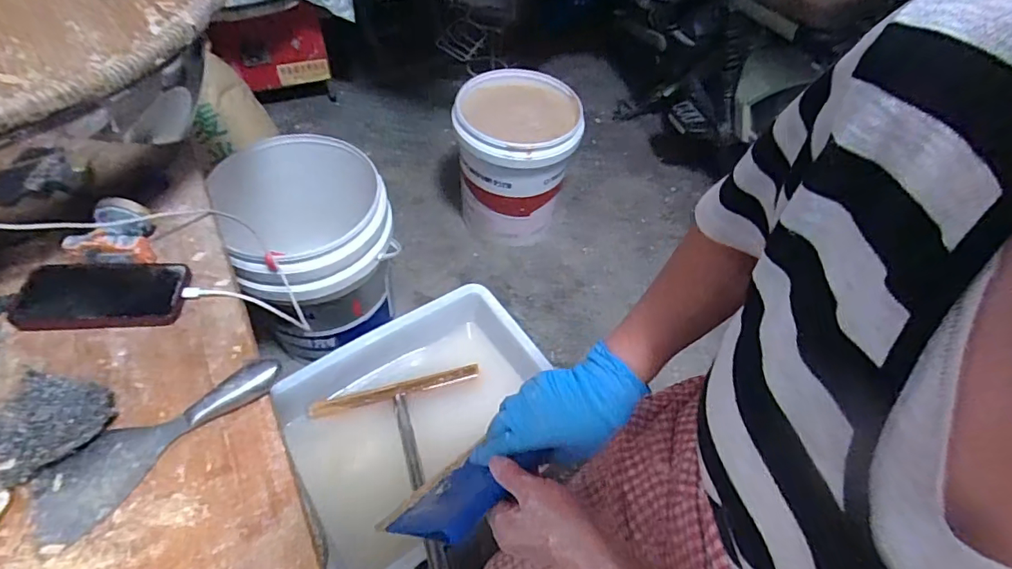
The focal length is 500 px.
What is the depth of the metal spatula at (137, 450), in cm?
45.7
